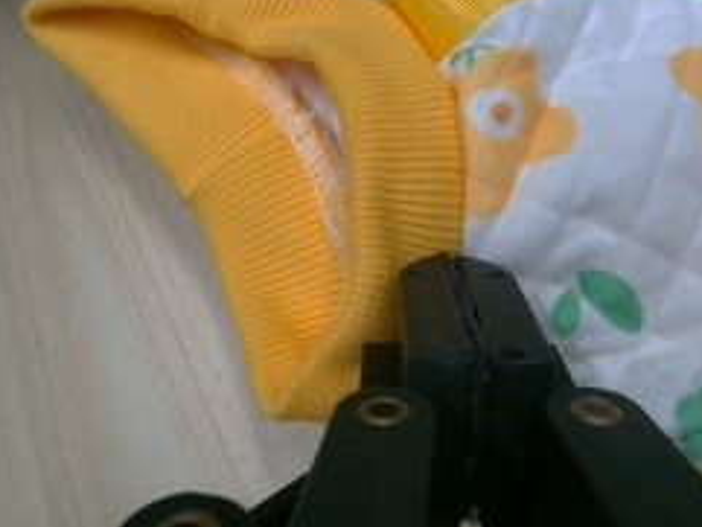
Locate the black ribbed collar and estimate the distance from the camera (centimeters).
not in this picture
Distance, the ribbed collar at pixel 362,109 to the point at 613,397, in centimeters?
5.0 cm
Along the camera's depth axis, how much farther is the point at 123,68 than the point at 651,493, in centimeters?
5.9 cm
